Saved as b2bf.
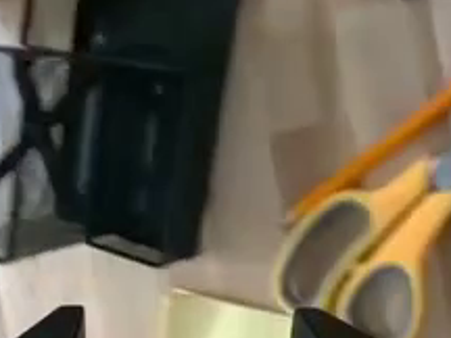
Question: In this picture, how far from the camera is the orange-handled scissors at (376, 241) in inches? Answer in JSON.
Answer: {"value_in": 12.8}

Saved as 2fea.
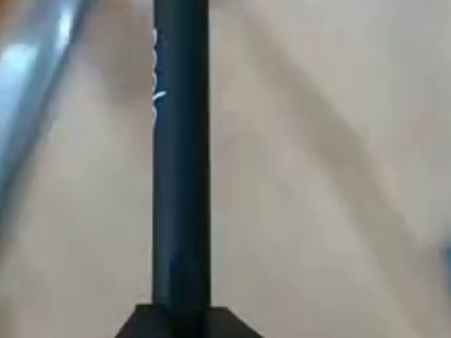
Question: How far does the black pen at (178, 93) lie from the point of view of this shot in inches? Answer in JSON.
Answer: {"value_in": 4.1}

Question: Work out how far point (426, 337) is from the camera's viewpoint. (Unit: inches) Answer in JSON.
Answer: {"value_in": 6.2}

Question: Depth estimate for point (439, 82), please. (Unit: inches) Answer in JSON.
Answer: {"value_in": 6.4}

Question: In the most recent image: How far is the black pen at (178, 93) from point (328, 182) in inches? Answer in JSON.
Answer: {"value_in": 2.5}

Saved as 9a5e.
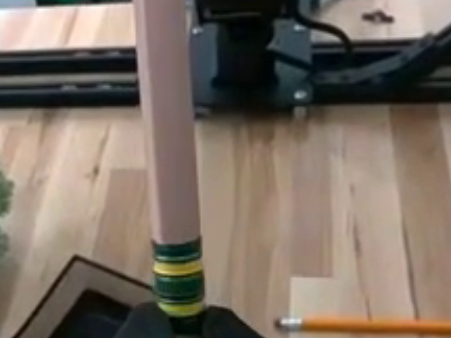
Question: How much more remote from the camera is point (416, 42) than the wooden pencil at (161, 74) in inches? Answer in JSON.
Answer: {"value_in": 21.5}

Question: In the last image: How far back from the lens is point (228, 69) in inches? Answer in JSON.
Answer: {"value_in": 26.0}

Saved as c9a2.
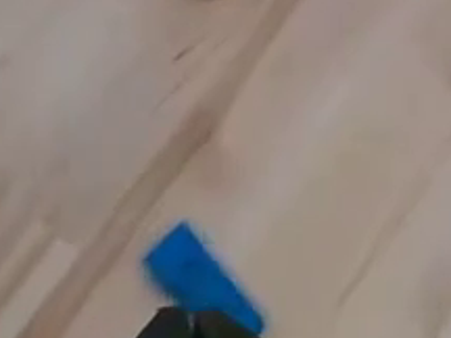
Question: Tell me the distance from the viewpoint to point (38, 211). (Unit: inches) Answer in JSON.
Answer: {"value_in": 8.1}

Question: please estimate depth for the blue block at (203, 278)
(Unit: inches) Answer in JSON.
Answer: {"value_in": 8.9}

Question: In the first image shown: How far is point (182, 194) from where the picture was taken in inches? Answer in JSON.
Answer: {"value_in": 14.2}

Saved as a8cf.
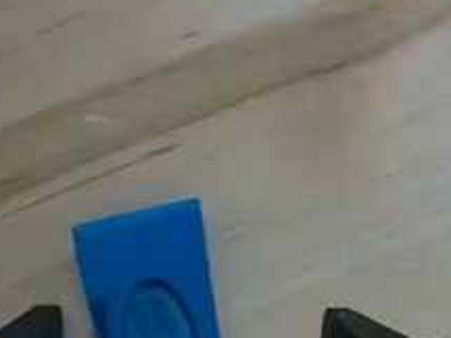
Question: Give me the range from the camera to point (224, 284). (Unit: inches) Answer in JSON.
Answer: {"value_in": 4.3}

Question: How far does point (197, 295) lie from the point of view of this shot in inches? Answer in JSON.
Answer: {"value_in": 4.1}

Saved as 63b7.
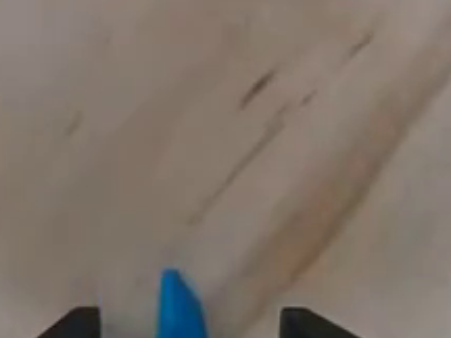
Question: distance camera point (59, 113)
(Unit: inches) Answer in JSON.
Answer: {"value_in": 3.9}

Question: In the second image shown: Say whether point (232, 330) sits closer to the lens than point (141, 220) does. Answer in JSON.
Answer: {"value": true}

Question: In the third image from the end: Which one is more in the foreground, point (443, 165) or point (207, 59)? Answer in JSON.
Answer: {"value": "point (207, 59)"}

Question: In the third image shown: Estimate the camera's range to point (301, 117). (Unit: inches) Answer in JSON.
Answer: {"value_in": 26.0}

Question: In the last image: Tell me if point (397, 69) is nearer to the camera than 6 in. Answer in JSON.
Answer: {"value": true}

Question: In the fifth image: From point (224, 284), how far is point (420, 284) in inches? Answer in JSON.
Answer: {"value_in": 1.4}

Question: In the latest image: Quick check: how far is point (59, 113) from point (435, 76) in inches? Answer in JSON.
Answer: {"value_in": 2.2}

